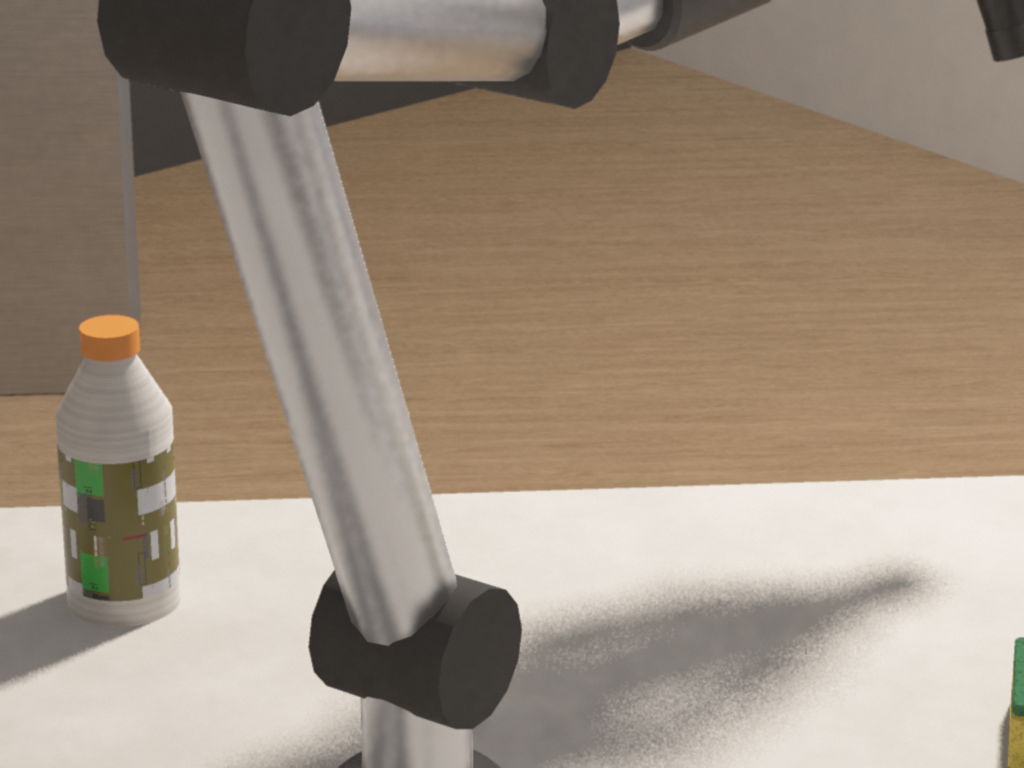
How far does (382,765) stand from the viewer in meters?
1.42

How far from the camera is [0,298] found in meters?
3.87

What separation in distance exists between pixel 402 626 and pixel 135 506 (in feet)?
0.98

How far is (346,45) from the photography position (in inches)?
47.73

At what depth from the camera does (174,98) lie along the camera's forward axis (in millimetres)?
4663

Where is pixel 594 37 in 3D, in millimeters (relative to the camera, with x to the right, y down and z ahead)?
(40, -166, 1528)

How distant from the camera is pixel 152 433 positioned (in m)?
1.63

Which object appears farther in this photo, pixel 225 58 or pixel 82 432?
pixel 82 432

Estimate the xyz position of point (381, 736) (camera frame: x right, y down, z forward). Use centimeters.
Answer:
(-5.8, 15.6, 141.6)

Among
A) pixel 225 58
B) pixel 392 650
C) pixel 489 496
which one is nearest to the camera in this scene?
pixel 225 58

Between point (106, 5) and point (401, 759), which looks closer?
point (106, 5)

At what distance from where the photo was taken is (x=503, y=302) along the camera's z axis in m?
4.21

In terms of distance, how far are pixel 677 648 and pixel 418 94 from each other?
3.39 m

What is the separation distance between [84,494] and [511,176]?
10.026 feet

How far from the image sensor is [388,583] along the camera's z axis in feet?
4.47

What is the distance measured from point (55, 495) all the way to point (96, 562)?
2.04 metres

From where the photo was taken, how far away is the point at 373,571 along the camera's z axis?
4.454 ft
